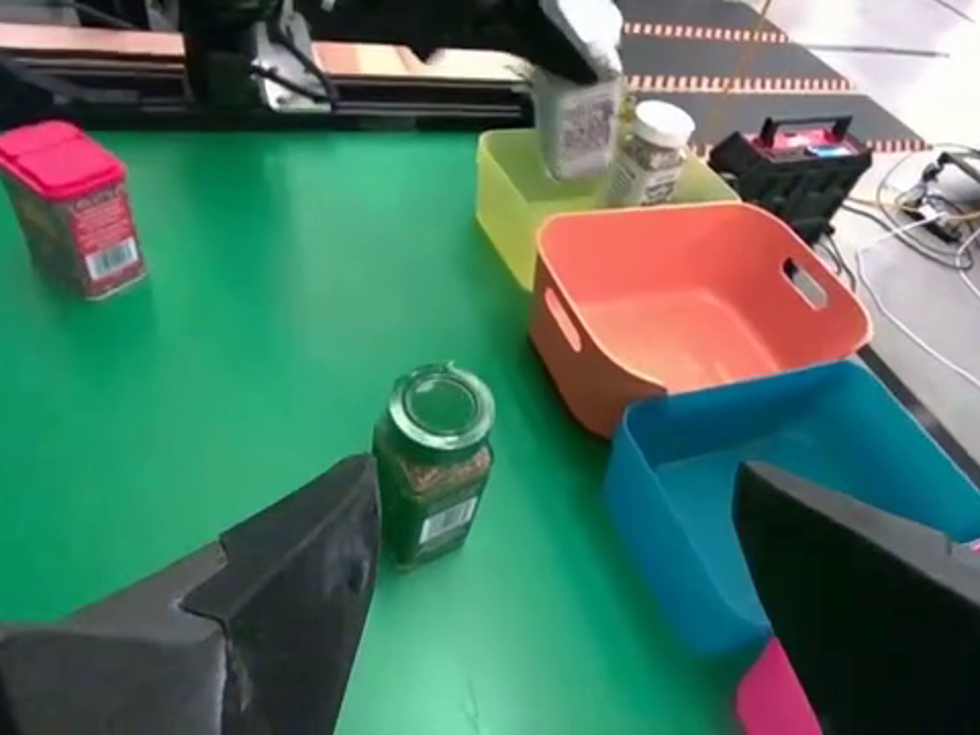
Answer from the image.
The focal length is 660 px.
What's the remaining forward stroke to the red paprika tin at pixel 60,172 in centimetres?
28
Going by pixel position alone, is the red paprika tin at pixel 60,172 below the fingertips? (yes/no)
No.
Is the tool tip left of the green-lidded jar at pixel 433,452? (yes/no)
No.
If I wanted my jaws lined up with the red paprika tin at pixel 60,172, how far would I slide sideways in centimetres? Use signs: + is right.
-26
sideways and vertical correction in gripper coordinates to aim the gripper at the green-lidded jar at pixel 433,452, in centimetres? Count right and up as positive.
[-4, -7]
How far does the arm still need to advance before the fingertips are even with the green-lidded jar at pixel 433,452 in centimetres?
14
